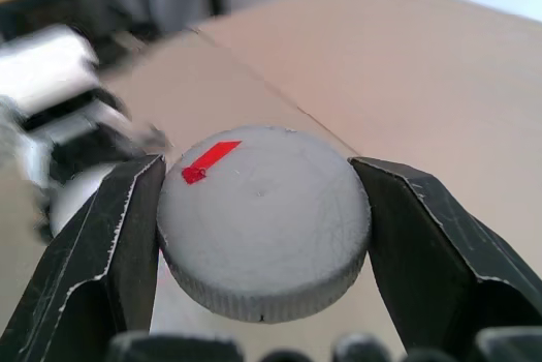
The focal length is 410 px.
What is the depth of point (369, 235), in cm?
8.3
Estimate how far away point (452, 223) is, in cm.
6.5
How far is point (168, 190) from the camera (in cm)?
9.5
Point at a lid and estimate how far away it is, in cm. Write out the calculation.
Location: (263, 235)
Endpoints: (158, 224), (370, 224)
Apparent size = 370 - 158 = 212 px
Real size ≈ 4.4 cm
Depth = focal length * real size / apparent size = 410 * 4.4 / 212 = 8.5 cm
